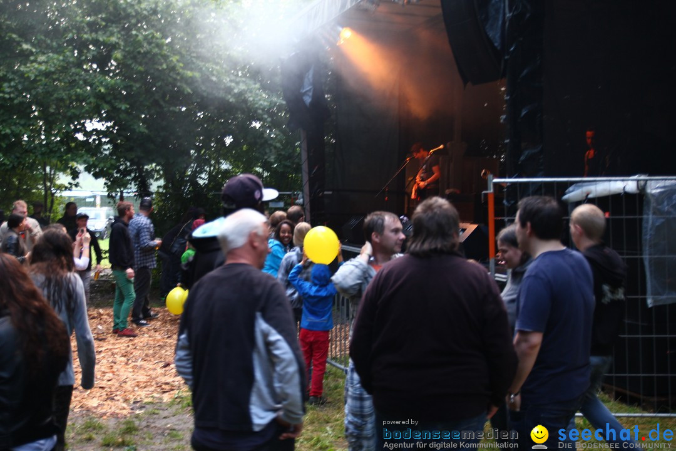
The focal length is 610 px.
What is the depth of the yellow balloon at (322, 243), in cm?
485.9
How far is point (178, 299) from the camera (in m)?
5.719
